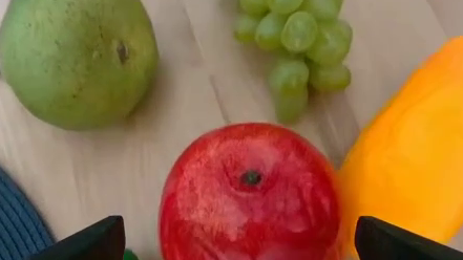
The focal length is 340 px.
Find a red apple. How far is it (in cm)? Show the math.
Pixel: (248, 212)
Endpoints: (160, 229), (338, 218)
Size in the image = sqrt((338 - 160)^2 + (229 - 218)^2) = 178 px
Actual size: about 6.4 cm
Depth = focal length * actual size / size in the image = 340 * 6.4 / 178 = 12.2 cm
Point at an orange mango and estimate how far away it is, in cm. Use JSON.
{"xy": [430, 152], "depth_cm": 13.3}
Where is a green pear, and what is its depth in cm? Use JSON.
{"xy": [78, 53], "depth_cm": 14.4}
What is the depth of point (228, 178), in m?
0.116
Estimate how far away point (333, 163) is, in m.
0.187
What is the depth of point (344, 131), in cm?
19.0
